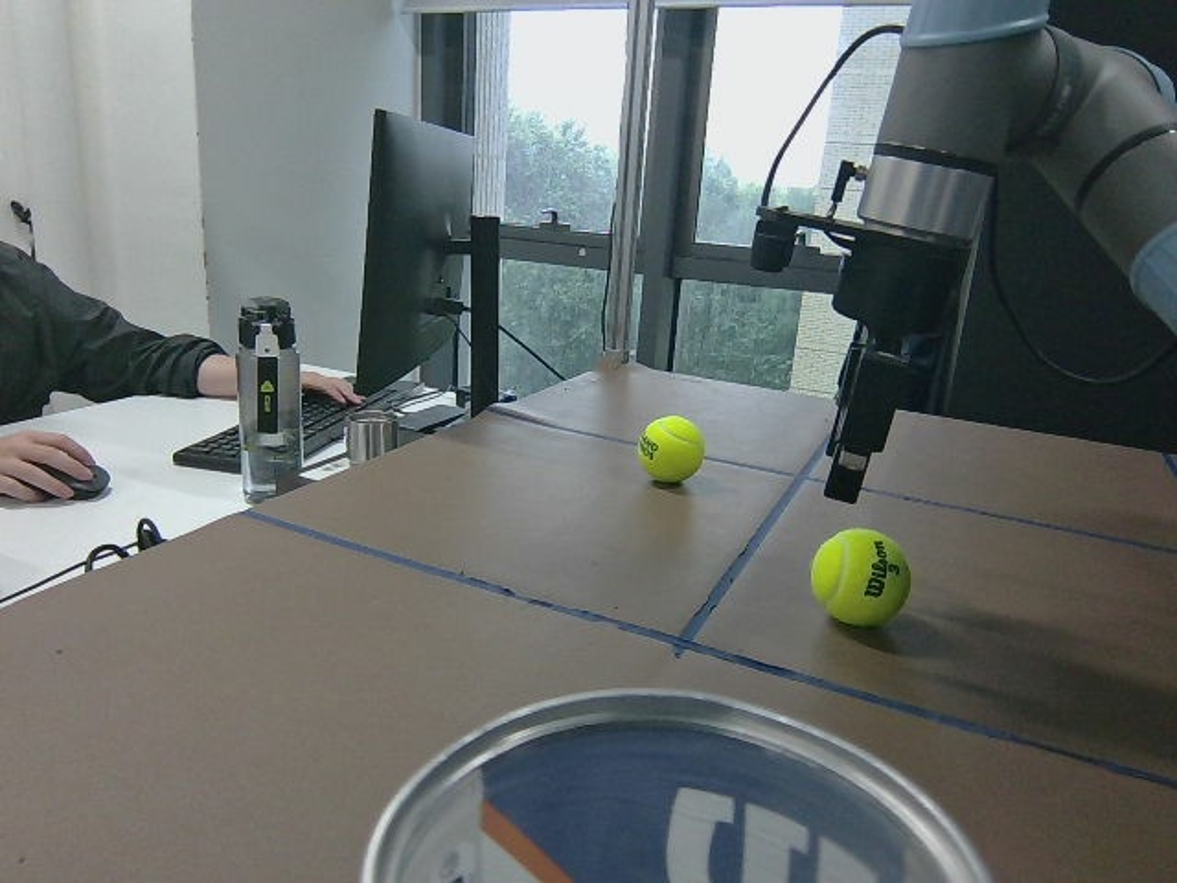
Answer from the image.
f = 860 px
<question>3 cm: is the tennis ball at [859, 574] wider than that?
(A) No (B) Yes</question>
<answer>B</answer>
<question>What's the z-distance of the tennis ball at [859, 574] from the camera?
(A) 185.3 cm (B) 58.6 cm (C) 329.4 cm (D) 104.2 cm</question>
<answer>B</answer>
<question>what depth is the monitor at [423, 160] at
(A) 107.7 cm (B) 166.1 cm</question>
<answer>A</answer>
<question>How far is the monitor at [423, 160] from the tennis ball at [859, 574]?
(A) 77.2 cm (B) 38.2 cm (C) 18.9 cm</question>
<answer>A</answer>
